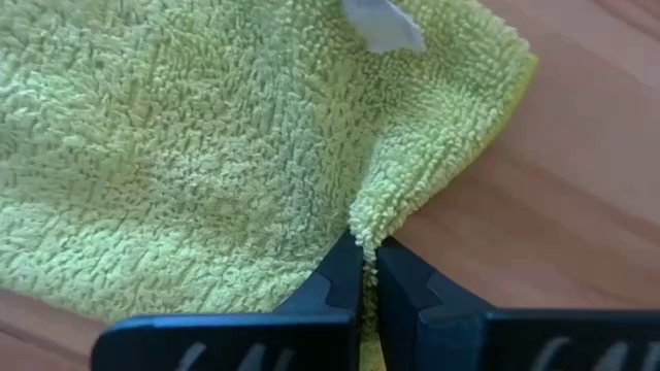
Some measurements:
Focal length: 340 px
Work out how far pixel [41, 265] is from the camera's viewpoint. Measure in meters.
About 0.109 m
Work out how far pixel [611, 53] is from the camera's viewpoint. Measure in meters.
About 0.105 m
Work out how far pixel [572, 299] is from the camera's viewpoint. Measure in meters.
About 0.118 m
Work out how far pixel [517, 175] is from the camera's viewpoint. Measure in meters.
About 0.112 m
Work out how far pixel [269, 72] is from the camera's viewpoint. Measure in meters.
About 0.103 m
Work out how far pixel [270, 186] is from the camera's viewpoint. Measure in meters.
About 0.108 m
